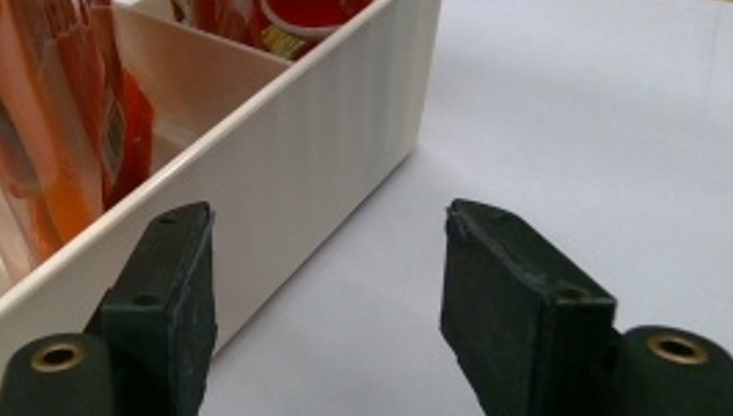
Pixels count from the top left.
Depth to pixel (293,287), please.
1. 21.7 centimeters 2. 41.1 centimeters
1. 21.7 centimeters

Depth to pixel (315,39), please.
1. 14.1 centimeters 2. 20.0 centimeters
2. 20.0 centimeters

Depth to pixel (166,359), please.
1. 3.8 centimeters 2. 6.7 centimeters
2. 6.7 centimeters

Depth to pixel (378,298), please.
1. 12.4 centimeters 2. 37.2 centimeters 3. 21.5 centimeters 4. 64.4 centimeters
3. 21.5 centimeters

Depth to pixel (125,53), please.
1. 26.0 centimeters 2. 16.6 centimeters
1. 26.0 centimeters

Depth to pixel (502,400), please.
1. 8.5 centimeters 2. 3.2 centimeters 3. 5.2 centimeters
1. 8.5 centimeters

